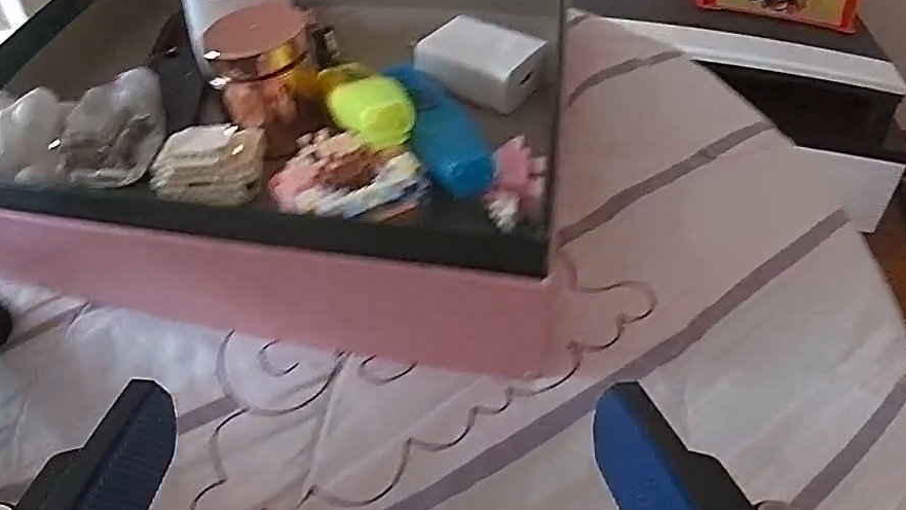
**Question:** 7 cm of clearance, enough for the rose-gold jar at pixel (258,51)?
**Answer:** yes

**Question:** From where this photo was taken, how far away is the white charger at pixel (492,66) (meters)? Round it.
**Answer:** ~0.26 m

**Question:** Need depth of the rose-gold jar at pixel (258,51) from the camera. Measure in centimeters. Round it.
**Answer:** ~24 cm

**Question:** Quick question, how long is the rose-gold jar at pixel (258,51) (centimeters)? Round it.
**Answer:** ~7 cm

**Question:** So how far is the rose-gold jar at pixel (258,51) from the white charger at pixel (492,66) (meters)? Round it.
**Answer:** ~0.10 m

